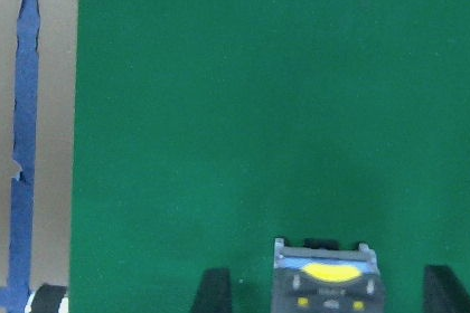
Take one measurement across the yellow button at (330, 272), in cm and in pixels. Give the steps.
True size ≈ 1.5 cm
Opposite edges: (303, 271), (359, 275)
Size in pixels = √((359 - 303)² + (275 - 271)²) = 56 px
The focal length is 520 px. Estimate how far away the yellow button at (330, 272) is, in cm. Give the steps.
Depth = focal length · true size / size in pixels = 520 · 1.5 / 56 = 13.9 cm
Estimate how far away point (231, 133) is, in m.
0.16
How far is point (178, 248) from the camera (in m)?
0.16
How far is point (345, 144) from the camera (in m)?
0.16
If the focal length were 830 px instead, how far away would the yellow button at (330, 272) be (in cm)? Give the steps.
Depth = focal length · true size / size in pixels = 830 · 1.5 / 56 = 22.2 cm
